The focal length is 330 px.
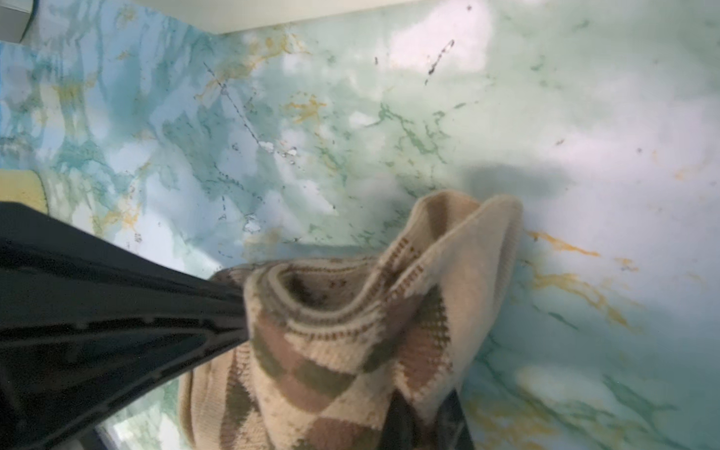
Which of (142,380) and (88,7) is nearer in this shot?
(142,380)

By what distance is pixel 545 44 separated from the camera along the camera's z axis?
0.083 metres

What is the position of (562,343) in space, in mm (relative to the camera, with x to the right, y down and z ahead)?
(57, 31, 85)

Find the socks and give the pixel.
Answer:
(327, 346)

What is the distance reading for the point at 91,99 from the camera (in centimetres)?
28.5

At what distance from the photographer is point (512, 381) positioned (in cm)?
9.5

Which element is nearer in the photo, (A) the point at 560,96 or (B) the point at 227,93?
(A) the point at 560,96

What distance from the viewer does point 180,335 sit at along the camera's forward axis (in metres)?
0.135

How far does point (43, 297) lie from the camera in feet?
0.343

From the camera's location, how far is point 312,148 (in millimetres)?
142

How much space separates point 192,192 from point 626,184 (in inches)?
8.04

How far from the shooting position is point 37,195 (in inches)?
14.32

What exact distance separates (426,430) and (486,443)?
0.042 meters

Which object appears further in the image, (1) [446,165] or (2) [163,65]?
(2) [163,65]

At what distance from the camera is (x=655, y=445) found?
72 mm

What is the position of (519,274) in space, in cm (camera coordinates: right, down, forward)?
(4.7, 1.4, 9.1)

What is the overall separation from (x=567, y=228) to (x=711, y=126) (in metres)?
0.038

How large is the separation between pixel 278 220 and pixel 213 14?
0.086m
